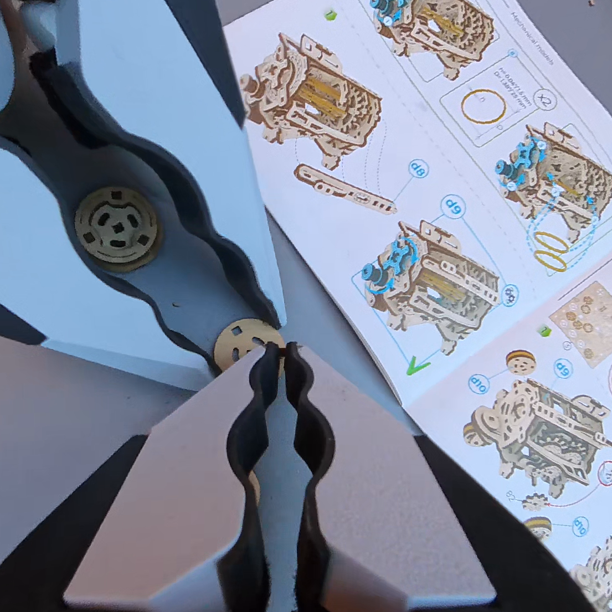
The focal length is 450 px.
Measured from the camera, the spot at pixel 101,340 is 107 millimetres away.
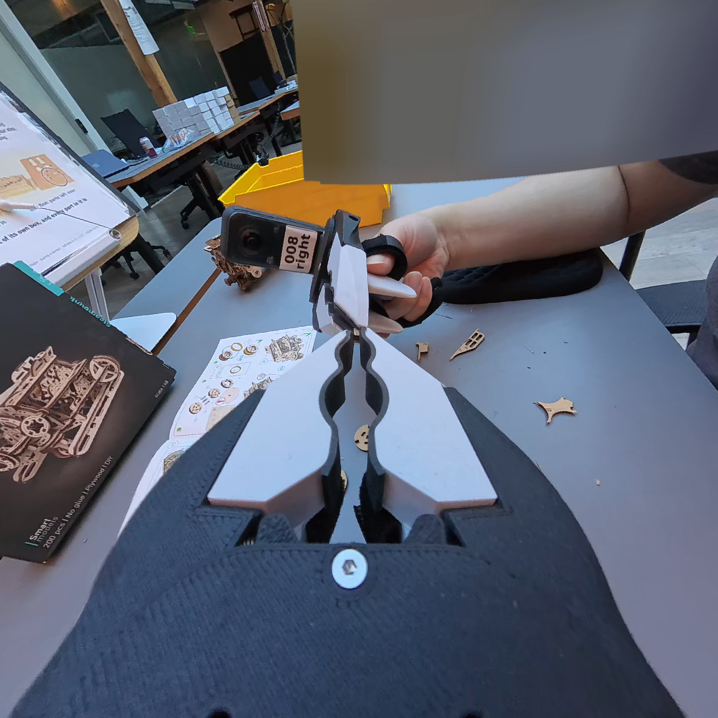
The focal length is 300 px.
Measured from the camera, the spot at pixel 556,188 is 297 millimetres away.
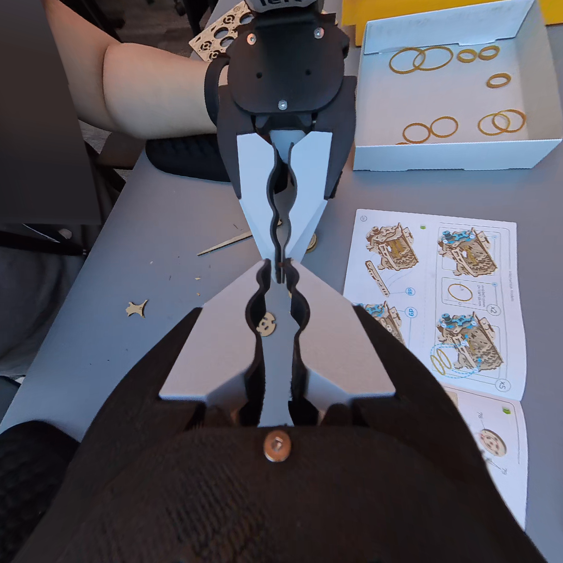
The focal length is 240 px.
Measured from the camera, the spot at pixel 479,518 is 43 millimetres away.
